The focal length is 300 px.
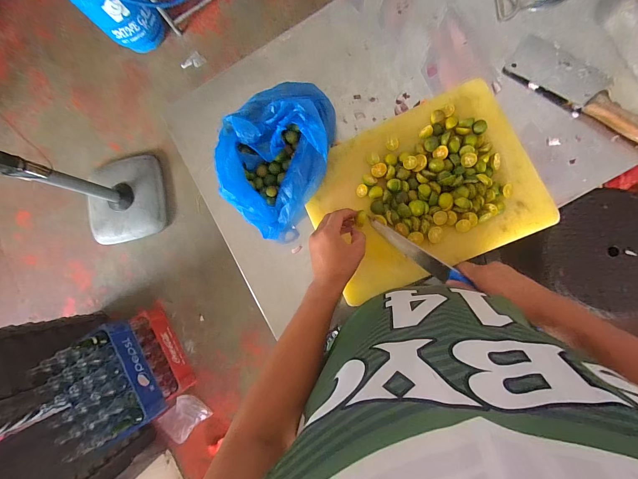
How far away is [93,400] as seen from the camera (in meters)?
1.04

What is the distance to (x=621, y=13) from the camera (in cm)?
58.3

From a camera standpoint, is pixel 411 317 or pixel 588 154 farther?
pixel 588 154

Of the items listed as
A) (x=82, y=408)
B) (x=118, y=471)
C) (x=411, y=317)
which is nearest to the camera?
(x=411, y=317)

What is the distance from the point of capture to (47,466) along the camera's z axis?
0.98 m

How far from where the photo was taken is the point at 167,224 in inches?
59.84

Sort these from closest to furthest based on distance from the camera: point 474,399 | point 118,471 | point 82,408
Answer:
1. point 474,399
2. point 82,408
3. point 118,471

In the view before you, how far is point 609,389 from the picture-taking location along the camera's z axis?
0.18 metres

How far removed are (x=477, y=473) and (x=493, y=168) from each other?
503 mm

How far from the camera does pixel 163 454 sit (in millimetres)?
1347

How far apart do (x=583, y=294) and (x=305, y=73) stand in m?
0.82

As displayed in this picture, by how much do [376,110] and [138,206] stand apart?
1.34 metres

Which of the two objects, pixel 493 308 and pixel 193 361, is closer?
pixel 493 308

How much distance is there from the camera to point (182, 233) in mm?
1503

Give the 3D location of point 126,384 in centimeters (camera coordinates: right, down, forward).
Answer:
(-73.0, 55.0, 112.0)

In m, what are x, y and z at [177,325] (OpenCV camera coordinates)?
(-0.700, 0.424, 1.463)

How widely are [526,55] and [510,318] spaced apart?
1.829 feet

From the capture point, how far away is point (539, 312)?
15.02 inches

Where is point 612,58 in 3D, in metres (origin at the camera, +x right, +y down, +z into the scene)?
(0.617, -0.380, 0.623)

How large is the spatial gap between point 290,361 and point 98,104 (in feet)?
6.12

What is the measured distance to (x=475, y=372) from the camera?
210 mm

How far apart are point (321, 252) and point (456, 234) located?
0.853 ft

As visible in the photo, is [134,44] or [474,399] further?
[134,44]
